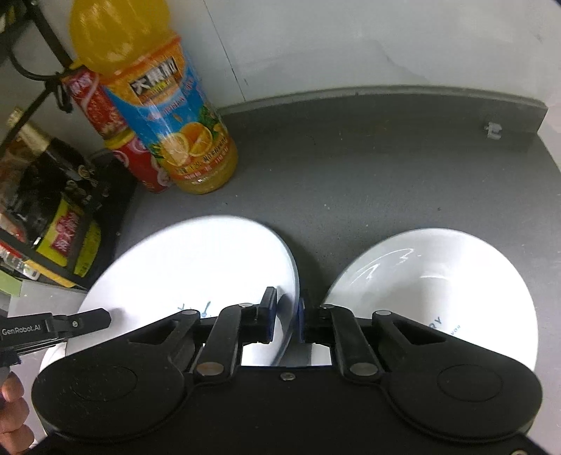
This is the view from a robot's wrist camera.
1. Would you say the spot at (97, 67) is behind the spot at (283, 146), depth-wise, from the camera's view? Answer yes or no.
No.
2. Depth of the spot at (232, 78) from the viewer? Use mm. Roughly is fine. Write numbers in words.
Two hundred forty-six millimetres.
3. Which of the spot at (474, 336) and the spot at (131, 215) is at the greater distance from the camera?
The spot at (131, 215).
